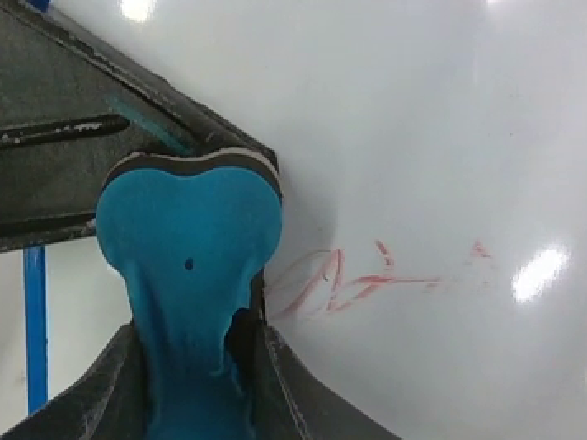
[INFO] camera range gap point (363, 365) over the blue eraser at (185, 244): 25 millimetres
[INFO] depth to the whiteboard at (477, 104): 135 millimetres
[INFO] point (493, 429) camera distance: 145 millimetres
